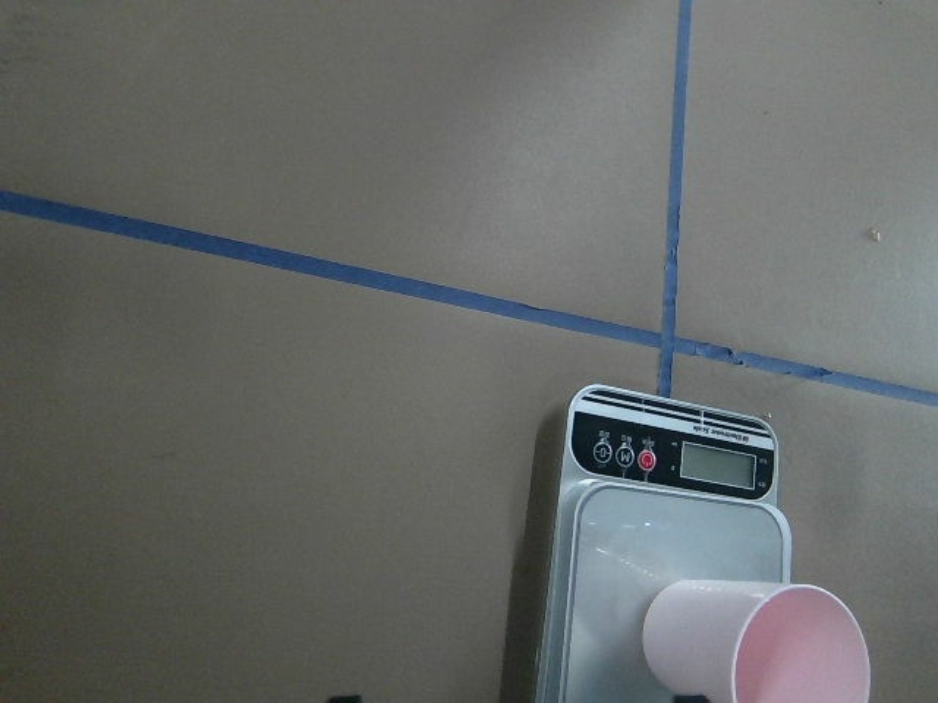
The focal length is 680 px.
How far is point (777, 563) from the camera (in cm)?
40.1
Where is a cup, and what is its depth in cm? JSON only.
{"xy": [721, 640], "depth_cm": 29.5}
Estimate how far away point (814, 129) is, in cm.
50.9
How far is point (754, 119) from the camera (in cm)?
48.9
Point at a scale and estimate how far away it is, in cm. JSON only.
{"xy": [669, 482], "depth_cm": 40.1}
